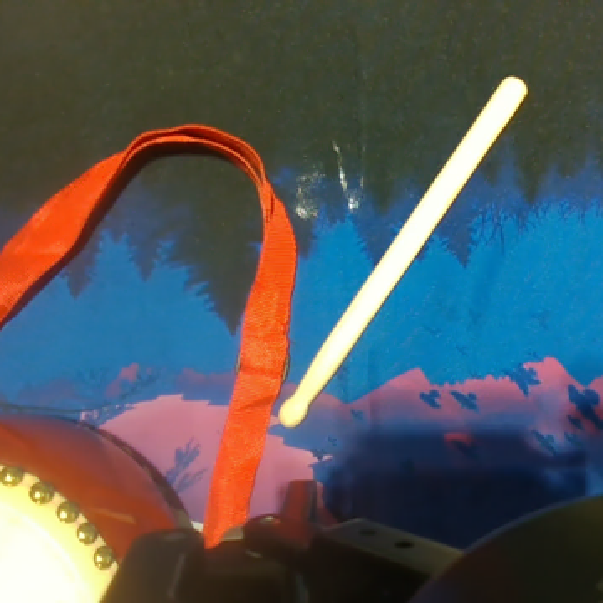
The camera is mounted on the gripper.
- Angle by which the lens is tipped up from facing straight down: 4 degrees
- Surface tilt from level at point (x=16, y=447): 87 degrees
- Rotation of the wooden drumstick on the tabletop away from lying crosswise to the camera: 56 degrees
